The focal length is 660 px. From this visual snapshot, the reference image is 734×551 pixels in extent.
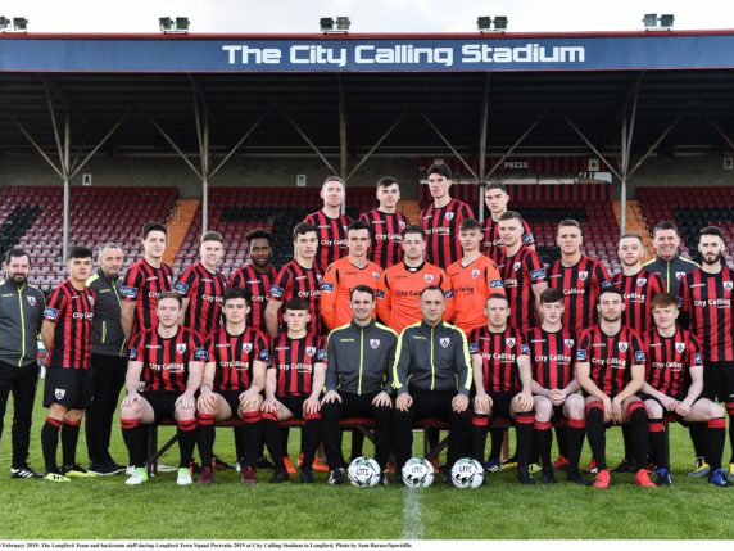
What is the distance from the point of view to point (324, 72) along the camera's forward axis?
1520 cm

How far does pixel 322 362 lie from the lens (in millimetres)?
5293

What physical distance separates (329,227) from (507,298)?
1.79m

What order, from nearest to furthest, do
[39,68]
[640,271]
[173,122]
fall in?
[640,271], [39,68], [173,122]

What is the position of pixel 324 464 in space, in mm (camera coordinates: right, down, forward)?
(-377, 1665, 5885)

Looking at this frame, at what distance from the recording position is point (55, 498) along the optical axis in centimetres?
462

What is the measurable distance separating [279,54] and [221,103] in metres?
3.19

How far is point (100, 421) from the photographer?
577 centimetres

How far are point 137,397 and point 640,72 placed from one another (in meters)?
14.0

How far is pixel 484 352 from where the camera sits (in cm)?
525

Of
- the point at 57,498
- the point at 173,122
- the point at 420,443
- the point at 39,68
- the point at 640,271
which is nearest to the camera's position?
the point at 57,498

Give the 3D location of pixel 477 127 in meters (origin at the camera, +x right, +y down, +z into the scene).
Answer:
(3.19, -4.24, 18.96)

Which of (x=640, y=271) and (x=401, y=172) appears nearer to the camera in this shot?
(x=640, y=271)

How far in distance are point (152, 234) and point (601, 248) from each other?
16.3 m

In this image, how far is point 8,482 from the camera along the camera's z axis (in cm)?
522

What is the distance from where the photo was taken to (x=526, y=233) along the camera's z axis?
19.7 ft

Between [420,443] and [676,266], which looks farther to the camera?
[420,443]

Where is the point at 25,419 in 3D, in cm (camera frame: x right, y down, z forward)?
(-274, 115, 546)

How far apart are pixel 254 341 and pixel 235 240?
15.6 meters

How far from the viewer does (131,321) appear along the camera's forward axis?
19.2 feet

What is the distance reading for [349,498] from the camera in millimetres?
4396

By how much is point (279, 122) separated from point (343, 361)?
14838mm

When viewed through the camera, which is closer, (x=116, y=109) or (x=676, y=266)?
(x=676, y=266)
